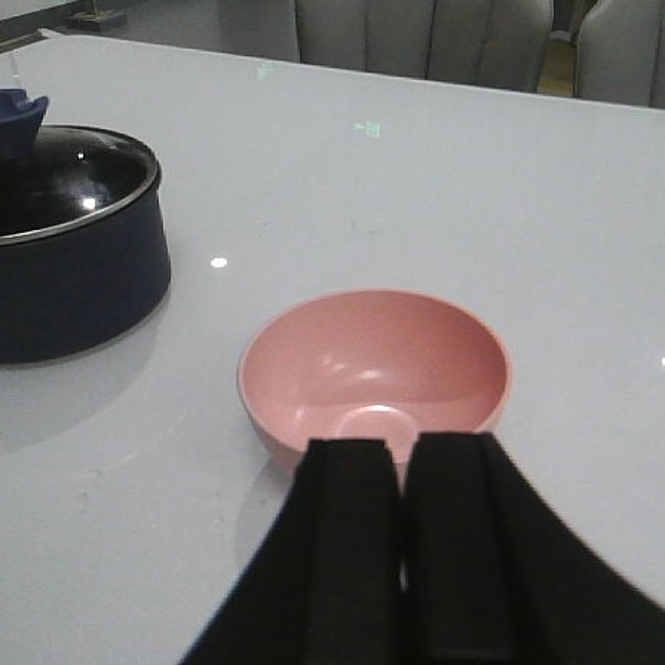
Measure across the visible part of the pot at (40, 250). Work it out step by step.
Real span ≈ 13.4 cm
Edges: (28, 155), (49, 359)
Apparent span = sqrt((49 - 28)^2 + (359 - 155)^2) = 205 px
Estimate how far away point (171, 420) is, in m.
0.412
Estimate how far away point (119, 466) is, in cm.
38.3
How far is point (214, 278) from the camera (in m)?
0.537
